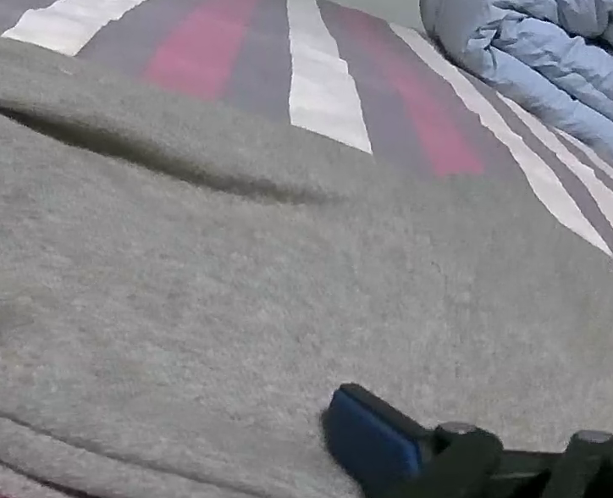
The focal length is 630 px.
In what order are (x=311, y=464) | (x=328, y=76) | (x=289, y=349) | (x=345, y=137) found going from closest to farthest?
(x=311, y=464), (x=289, y=349), (x=345, y=137), (x=328, y=76)

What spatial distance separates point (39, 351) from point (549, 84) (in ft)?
2.88

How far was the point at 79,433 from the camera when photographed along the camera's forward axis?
11.8 cm

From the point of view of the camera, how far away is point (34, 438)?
0.380 feet

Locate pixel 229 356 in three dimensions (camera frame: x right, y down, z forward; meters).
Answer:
(-0.019, 0.027, 0.158)

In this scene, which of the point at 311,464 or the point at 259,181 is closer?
the point at 311,464

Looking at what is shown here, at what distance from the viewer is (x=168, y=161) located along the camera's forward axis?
20.7 cm

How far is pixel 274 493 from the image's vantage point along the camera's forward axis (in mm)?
126

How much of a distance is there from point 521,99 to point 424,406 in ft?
2.55

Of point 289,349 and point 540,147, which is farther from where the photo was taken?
point 540,147

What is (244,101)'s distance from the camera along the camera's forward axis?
38.9cm

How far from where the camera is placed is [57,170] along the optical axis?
184 mm

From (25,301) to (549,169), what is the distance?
517mm

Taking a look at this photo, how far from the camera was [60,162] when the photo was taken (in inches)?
7.36

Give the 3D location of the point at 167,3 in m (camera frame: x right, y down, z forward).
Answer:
(-0.132, -0.249, 0.592)

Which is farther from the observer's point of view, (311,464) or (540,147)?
(540,147)

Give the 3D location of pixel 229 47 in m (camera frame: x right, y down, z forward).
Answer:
(-0.059, -0.165, 0.497)

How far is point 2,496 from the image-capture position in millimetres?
107

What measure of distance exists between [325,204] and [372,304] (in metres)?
0.05

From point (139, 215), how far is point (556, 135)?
0.72 meters

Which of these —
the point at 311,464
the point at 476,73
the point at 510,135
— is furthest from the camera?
the point at 476,73

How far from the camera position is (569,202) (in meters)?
0.49

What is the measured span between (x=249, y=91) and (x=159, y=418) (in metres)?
0.32
